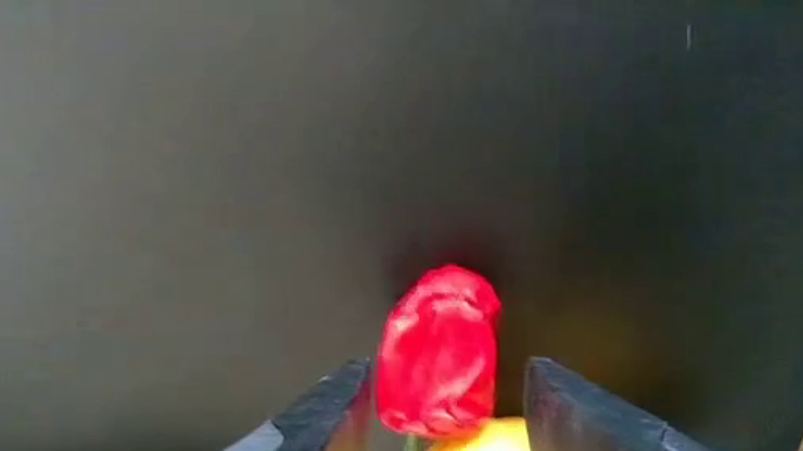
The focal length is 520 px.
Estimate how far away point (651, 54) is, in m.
0.093
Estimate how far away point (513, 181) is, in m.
0.106
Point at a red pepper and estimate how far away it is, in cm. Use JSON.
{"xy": [435, 364], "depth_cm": 10.3}
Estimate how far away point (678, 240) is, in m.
0.113
